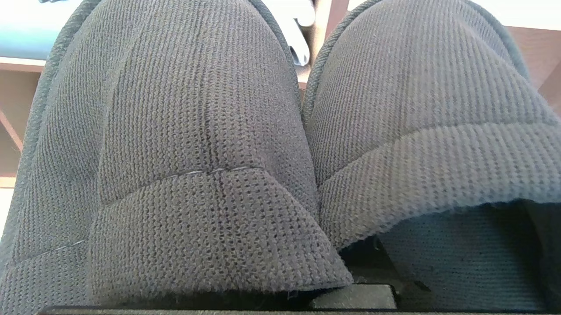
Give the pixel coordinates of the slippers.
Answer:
[280, 145]

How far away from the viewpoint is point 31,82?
2.648ft

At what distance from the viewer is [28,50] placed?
64.8 centimetres
